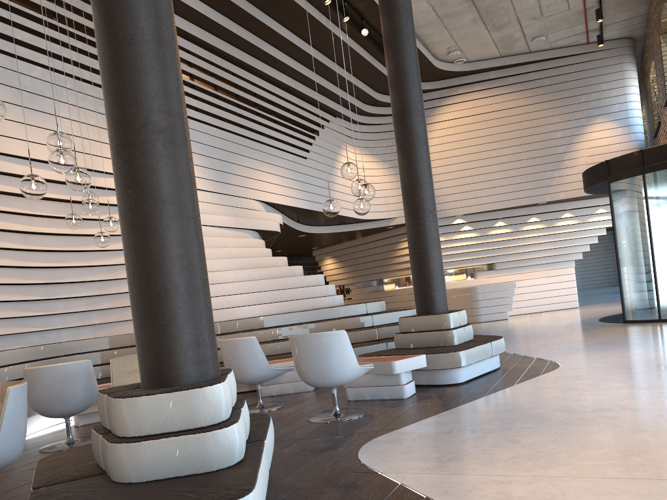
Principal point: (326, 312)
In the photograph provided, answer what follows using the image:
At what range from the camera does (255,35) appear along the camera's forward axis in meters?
9.66

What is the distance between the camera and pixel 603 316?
1170 centimetres

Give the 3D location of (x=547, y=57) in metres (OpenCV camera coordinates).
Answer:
(5.10, -5.89, 13.28)

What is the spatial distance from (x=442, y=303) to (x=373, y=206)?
8.16 meters

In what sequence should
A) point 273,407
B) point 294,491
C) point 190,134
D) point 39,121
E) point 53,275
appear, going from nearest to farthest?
1. point 294,491
2. point 273,407
3. point 39,121
4. point 53,275
5. point 190,134

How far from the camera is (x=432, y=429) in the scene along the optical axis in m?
4.12

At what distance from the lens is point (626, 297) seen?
9656mm

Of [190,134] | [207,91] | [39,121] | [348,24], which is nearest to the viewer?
[39,121]

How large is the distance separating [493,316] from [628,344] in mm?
6959

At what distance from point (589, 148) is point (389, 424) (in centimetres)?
1157

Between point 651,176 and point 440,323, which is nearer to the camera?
point 440,323

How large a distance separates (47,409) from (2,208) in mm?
2297

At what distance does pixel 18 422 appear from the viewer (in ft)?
10.7

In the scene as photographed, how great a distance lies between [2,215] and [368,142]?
32.8 ft

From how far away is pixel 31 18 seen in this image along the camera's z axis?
634 cm

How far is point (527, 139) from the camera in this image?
1370 cm

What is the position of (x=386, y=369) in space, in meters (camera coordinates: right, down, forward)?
(0.57, 0.55, 5.46)

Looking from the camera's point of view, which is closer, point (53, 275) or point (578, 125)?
point (53, 275)

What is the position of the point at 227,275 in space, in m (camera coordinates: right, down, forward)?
(-1.43, -0.52, 8.21)

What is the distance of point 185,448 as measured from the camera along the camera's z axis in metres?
2.39

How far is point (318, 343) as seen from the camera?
4722 mm

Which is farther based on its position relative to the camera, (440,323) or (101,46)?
(440,323)

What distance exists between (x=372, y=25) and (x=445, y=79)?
352 centimetres
